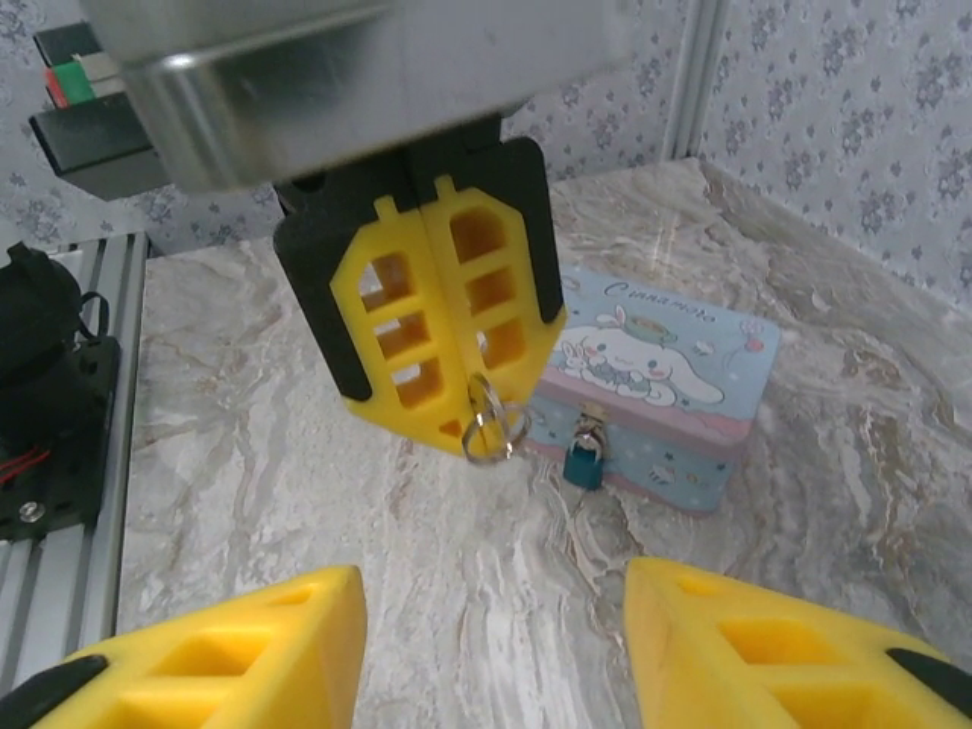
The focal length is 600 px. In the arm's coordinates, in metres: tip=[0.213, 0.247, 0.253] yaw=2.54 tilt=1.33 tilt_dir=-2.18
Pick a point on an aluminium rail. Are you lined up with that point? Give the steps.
Aluminium rail: at (108, 523)
Going straight down, the gripper lands: below the picture
Gap right in the picture ≈ -0.247 m
Gap up in the picture ≈ 0.186 m
Picture right, in the arm's axes = (cos(yaw), sin(yaw)) = (cos(2.54), sin(2.54)) = (-0.824, 0.566)
Picture up, in the arm's axes = (-sin(yaw), cos(yaw)) = (-0.566, -0.824)
Move = gap right * picture right + gap up * picture up = -0.247 * (-0.824, 0.566) + 0.186 * (-0.566, -0.824) = (0.098, -0.293) m
Target = tip + move = (0.213, 0.247) + (0.098, -0.293) = (0.311, -0.046) m
Distance to move = sqrt(0.098^2 + (-0.293)^2) = 0.309 m
Lined up (within 0.02 m)? 0.309 >= 0.02, so no
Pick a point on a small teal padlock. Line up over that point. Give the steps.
Small teal padlock: at (585, 462)
Going straight down, the gripper lands: below the picture
Gap right in the picture ≈ 0.065 m
Gap up in the picture ≈ 0.209 m
Picture right, in the arm's axes = (cos(yaw), sin(yaw)) = (cos(2.54), sin(2.54)) = (-0.824, 0.566)
Picture up, in the arm's axes = (-sin(yaw), cos(yaw)) = (-0.566, -0.824)
Move = gap right * picture right + gap up * picture up = 0.065 * (-0.824, 0.566) + 0.209 * (-0.566, -0.824) = (-0.172, -0.135) m
Target = tip + move = (0.213, 0.247) + (-0.172, -0.135) = (0.041, 0.112) m
Distance to move = sqrt((-0.172)^2 + (-0.135)^2) = 0.219 m
Lined up before the move (within 0.02 m)? 0.219 >= 0.02, so no
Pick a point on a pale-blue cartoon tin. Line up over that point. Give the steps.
Pale-blue cartoon tin: at (670, 380)
Going straight down, the gripper lands: below the picture
Gap right in the picture ≈ 0.115 m
Gap up in the picture ≈ 0.230 m
Picture right, in the arm's axes = (cos(yaw), sin(yaw)) = (cos(2.54), sin(2.54)) = (-0.824, 0.566)
Picture up, in the arm's axes = (-sin(yaw), cos(yaw)) = (-0.566, -0.824)
Move = gap right * picture right + gap up * picture up = 0.115 * (-0.824, 0.566) + 0.230 * (-0.566, -0.824) = (-0.225, -0.124) m
Target = tip + move = (0.213, 0.247) + (-0.225, -0.124) = (-0.012, 0.123) m
Distance to move = sqrt((-0.225)^2 + (-0.124)^2) = 0.257 m
Lined up before the move (within 0.02 m)? 0.257 >= 0.02, so no
